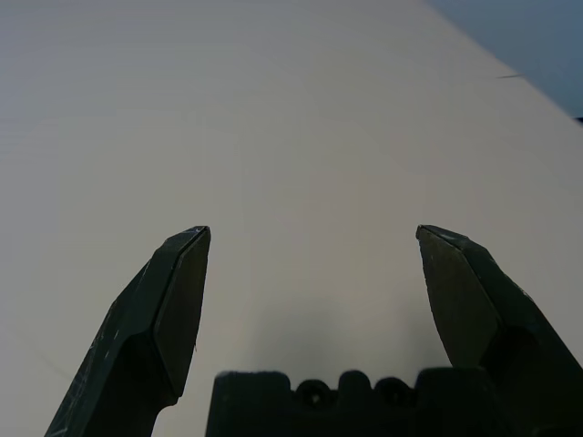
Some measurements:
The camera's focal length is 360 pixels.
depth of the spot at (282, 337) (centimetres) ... 19.4
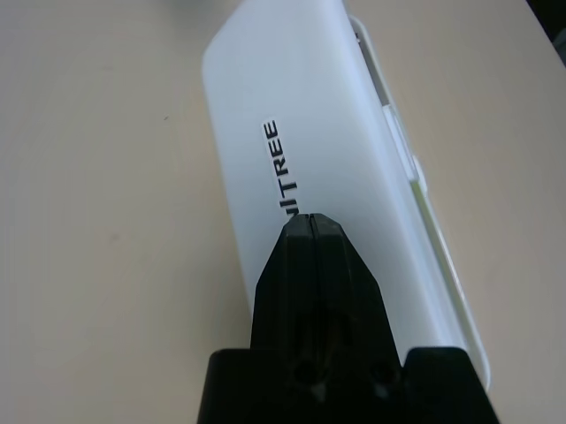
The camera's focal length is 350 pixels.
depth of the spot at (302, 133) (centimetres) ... 12.8
